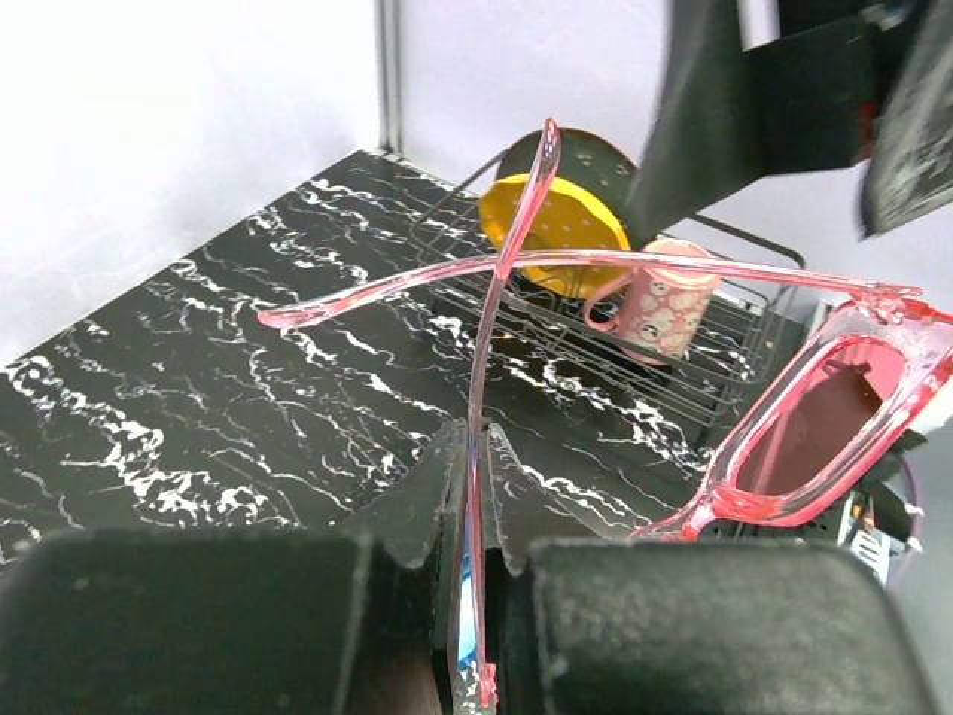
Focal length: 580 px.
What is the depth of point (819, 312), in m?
0.794
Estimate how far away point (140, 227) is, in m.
0.693
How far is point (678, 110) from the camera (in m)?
0.210
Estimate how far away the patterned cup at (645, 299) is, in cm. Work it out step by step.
Physical size: about 11.2 cm
Endpoints: (603, 286), (701, 318)
Apparent size = sqrt((701 - 603)^2 + (318 - 286)^2) = 103 px
Distance from the camera = focal length * physical size / apparent size = 580 * 11.2 / 103 = 63.1 cm
